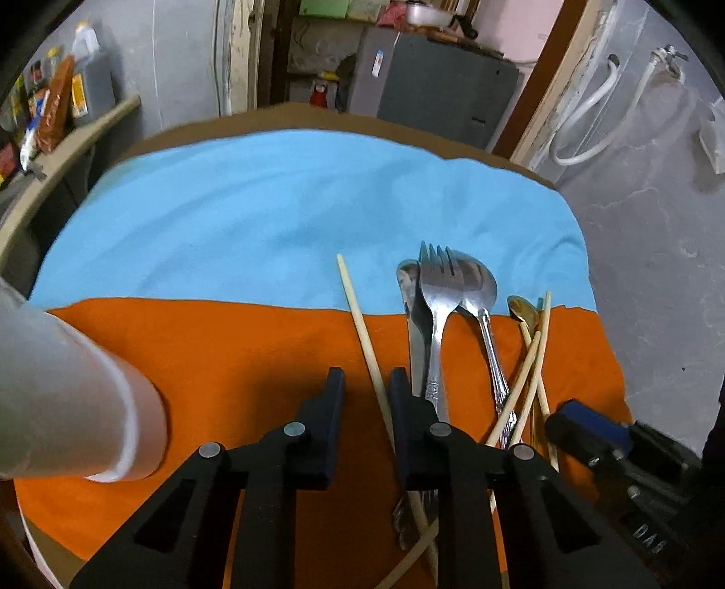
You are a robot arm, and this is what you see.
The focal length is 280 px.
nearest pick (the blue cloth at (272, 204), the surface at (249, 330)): the surface at (249, 330)
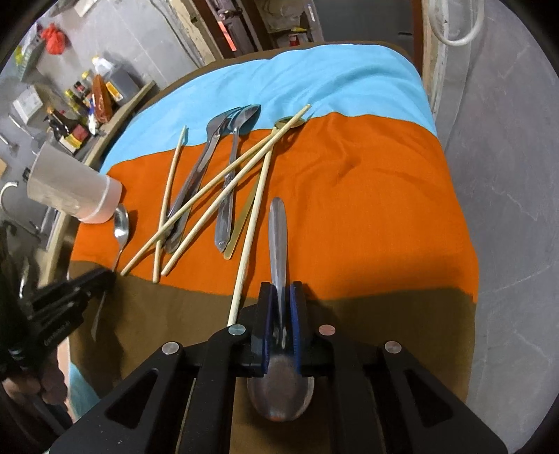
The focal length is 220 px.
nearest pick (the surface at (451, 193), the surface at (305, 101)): the surface at (451, 193)
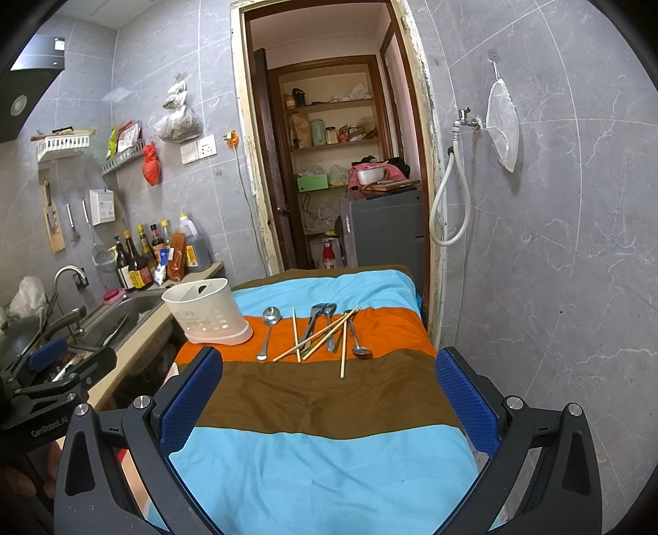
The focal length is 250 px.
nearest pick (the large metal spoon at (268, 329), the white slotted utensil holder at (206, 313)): the white slotted utensil holder
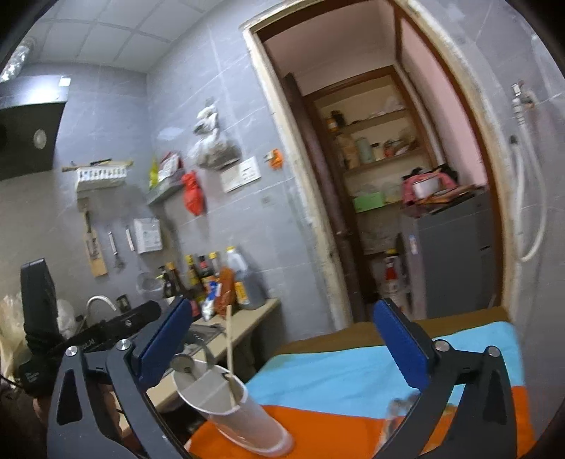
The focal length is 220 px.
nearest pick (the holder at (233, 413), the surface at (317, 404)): the holder at (233, 413)
